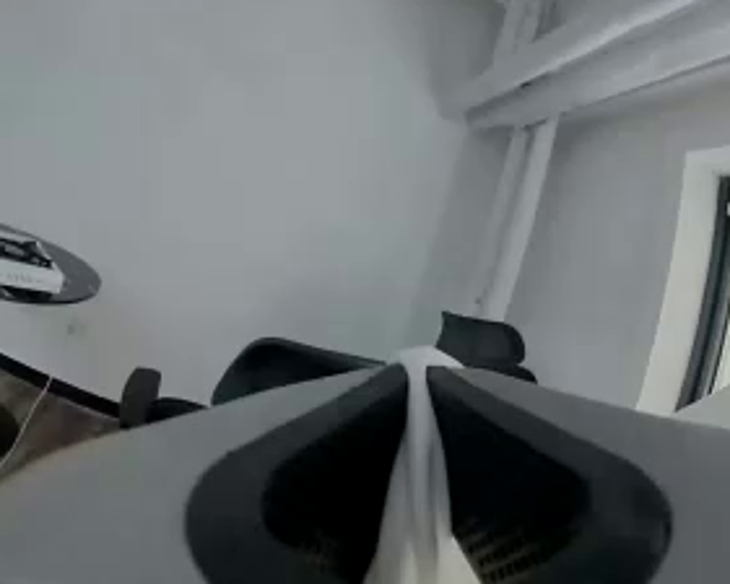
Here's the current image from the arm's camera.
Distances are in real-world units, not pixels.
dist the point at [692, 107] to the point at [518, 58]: 0.7 m
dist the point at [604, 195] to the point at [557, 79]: 0.5 m
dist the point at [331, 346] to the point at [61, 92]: 1.8 m
